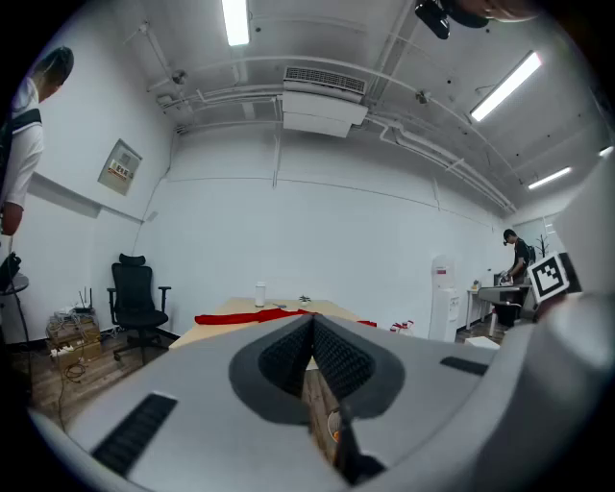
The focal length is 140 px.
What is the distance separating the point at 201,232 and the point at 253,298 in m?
0.999

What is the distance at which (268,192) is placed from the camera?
1626mm

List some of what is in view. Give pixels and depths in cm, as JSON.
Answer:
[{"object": "thin red strip", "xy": [252, 317], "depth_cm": 77.6}]

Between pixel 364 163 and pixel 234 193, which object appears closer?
pixel 234 193

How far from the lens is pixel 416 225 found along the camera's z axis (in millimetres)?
1807

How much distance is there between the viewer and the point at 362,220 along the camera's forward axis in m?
1.712

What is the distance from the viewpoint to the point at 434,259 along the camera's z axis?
1718 millimetres

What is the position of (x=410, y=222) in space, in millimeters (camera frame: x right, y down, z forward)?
(1419, -320, 1800)

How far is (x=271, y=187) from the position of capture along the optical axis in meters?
1.641

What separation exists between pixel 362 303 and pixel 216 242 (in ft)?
5.878

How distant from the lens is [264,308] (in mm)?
1006

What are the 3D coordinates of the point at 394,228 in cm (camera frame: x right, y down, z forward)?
(111.0, -22.3, 175.1)

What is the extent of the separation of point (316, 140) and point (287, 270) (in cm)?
185.4

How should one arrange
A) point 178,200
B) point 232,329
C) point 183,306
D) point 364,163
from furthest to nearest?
1. point 364,163
2. point 178,200
3. point 183,306
4. point 232,329

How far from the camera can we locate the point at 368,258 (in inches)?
64.72

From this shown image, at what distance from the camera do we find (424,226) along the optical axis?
1.823m

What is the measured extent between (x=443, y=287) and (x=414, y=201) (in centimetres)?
131.6

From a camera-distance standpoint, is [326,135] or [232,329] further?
[326,135]
